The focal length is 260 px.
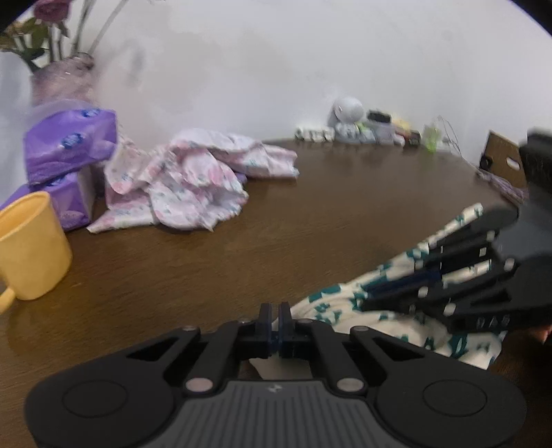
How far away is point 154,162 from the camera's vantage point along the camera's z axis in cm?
27.5

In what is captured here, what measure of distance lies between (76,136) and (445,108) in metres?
1.42

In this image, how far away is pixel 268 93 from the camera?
1.764ft

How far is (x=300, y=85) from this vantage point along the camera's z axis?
1.844 feet

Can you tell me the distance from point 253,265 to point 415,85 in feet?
3.33

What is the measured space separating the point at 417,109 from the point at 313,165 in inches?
29.96

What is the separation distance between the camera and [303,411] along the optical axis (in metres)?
0.05

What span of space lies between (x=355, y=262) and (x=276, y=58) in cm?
53.2

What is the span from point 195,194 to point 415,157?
654mm

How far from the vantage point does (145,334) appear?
16.6 centimetres

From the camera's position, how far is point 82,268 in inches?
8.30

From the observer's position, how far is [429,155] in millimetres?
708

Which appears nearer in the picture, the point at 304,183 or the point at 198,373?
the point at 198,373

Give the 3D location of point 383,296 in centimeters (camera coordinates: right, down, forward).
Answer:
(7.5, 3.3, 16.6)

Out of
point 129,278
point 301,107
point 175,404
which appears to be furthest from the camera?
point 301,107

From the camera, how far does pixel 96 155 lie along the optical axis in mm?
249

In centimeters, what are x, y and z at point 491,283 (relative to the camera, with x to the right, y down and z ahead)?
(12.7, 2.0, 11.0)

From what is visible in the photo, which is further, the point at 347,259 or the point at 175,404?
the point at 347,259

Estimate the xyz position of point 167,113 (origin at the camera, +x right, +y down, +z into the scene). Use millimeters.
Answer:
(-228, -286, 448)

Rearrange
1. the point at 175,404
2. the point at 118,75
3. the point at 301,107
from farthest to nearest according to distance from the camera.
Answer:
the point at 301,107 → the point at 118,75 → the point at 175,404

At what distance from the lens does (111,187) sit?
27.2 cm

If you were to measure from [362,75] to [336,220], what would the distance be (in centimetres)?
62.0

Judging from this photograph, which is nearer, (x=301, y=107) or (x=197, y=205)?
(x=197, y=205)
